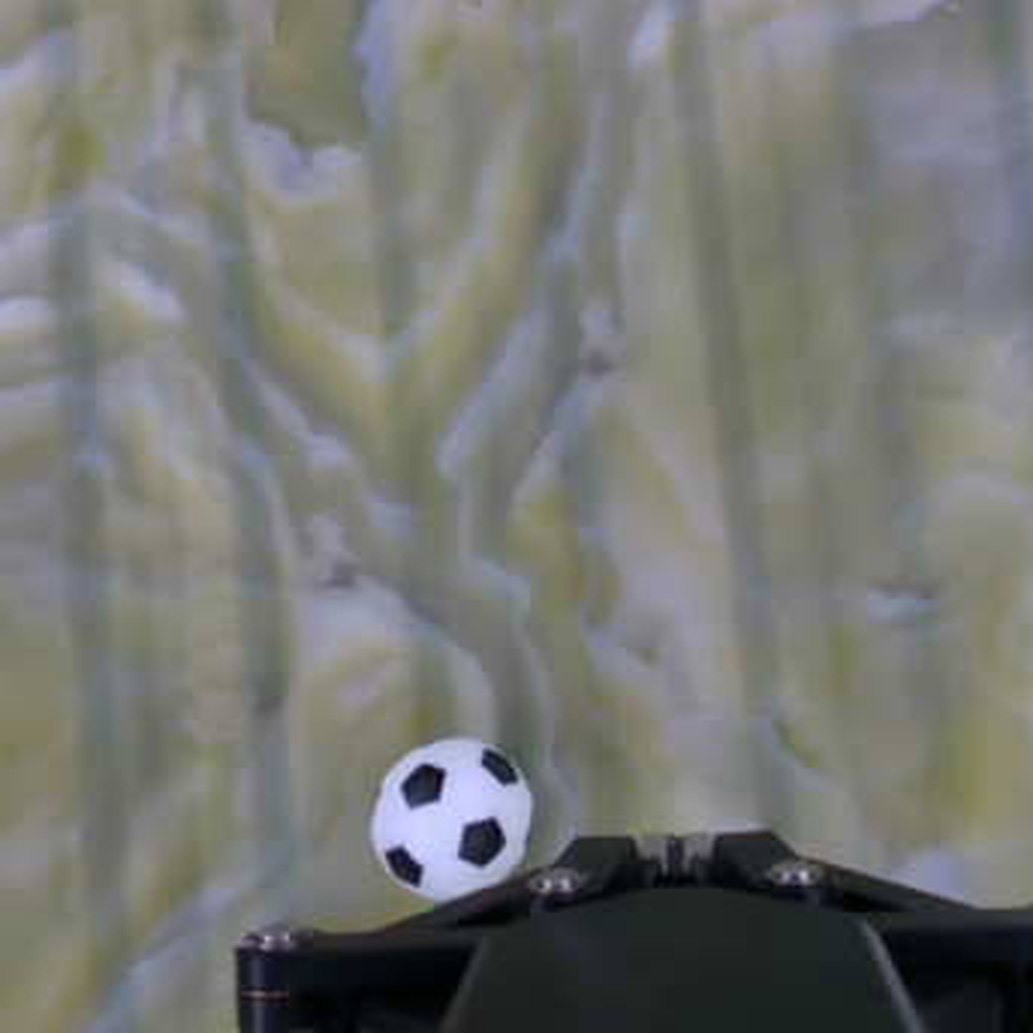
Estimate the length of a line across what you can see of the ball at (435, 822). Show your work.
Physical size: about 3.5 cm
Opposite edges: (373, 843), (527, 792)
Size in the image = sqrt((527 - 373)^2 + (843 - 792)^2) = 162 px
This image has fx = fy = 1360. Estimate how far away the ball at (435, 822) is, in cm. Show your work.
Distance = focal length * physical size / size in the image = 1360 * 3.5 / 162 = 29.4 cm
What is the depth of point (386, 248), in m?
0.342
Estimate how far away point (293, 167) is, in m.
0.345
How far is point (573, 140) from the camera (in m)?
0.345
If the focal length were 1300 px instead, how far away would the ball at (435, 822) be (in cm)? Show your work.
Distance = focal length * physical size / size in the image = 1300 * 3.5 / 162 = 28.1 cm
